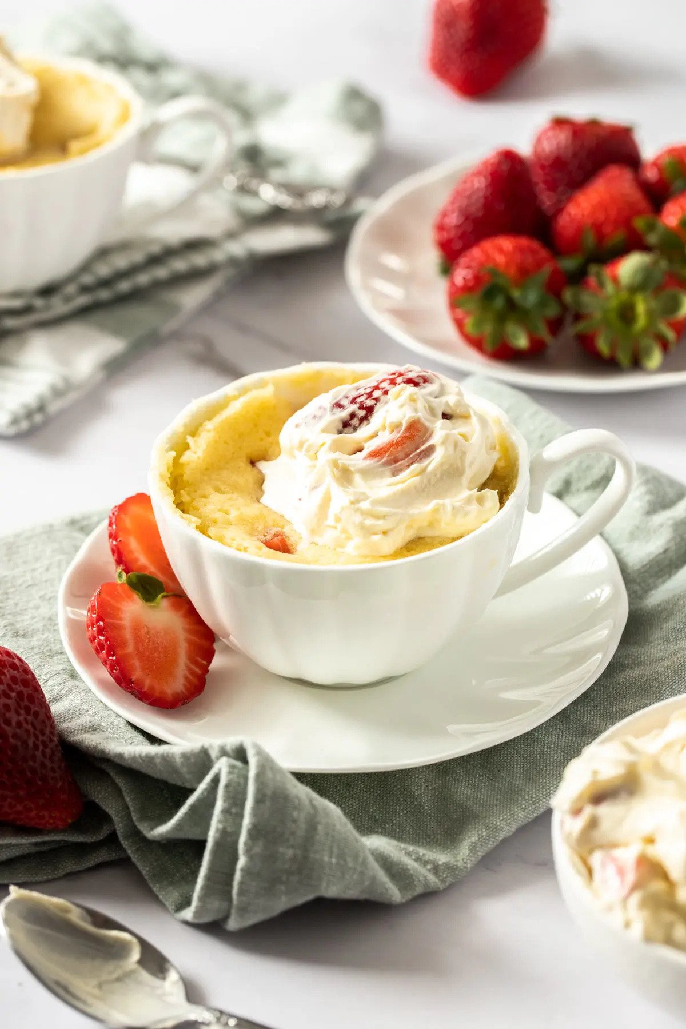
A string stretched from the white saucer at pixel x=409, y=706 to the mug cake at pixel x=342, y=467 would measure 0.065 m.
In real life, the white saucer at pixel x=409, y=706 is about 0.136 m long.
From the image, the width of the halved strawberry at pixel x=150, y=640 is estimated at 0.028 m.
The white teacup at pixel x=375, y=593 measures 0.111 m across.
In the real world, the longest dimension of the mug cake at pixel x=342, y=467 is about 0.093 m.
